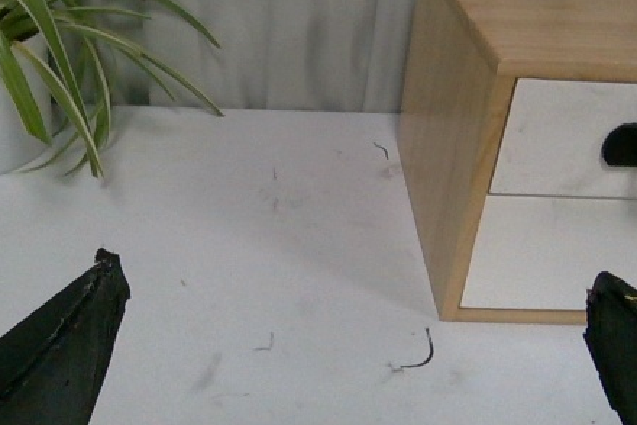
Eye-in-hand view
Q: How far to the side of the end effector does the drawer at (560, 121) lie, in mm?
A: 147 millimeters right
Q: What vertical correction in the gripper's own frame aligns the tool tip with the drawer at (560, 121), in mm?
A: 87 millimeters down
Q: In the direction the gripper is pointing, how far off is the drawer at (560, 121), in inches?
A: 9 inches
